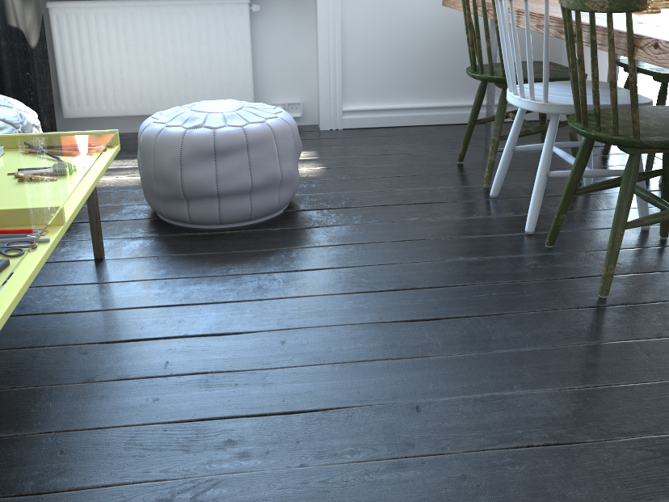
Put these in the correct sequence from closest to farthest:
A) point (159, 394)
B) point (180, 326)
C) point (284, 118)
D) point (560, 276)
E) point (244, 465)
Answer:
point (244, 465), point (159, 394), point (180, 326), point (560, 276), point (284, 118)

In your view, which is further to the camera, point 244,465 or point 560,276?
point 560,276

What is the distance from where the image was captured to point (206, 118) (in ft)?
8.08

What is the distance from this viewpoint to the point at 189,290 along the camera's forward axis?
2076 mm

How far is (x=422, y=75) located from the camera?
3768 mm

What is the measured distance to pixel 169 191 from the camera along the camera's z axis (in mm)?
2444

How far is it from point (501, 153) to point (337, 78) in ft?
3.18

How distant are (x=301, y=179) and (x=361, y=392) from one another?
155 cm

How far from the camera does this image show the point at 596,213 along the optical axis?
2.57 m

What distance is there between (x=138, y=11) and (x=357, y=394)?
104 inches

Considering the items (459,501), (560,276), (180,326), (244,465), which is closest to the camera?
(459,501)

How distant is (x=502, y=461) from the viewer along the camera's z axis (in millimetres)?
1389

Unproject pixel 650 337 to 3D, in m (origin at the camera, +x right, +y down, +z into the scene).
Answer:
(0.78, 0.21, 1.79)

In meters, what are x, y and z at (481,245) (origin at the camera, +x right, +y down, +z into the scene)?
(0.48, -0.02, 2.33)

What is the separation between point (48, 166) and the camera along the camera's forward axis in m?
8.89

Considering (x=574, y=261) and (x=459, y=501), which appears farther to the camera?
(x=574, y=261)

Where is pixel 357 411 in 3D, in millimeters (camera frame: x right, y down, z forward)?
(49, 335, 1538)

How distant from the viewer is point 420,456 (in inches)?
55.6

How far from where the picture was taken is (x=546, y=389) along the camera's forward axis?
1.60m

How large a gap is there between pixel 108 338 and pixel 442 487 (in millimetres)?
943

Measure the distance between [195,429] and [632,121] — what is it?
1.31m

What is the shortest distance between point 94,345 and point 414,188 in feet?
4.88
